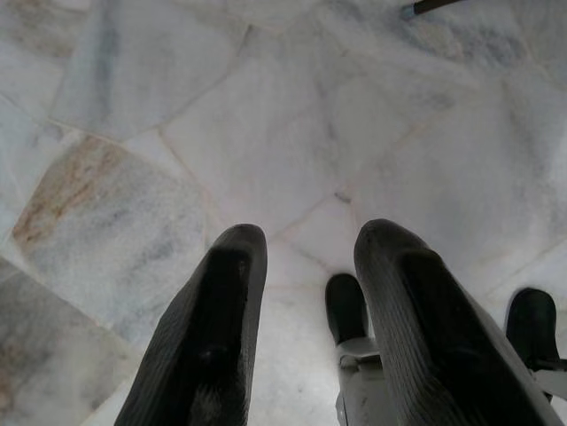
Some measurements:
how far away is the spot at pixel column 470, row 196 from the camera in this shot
It's about 66.3 centimetres away.
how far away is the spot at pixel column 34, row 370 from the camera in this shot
It's about 71.2 centimetres away.
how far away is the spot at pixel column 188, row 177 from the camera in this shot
It's about 70.6 centimetres away.
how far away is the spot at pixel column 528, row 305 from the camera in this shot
It's about 63.3 centimetres away.
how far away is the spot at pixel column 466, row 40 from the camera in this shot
It's about 68.7 centimetres away.
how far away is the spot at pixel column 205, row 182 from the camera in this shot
It's about 70.3 centimetres away.
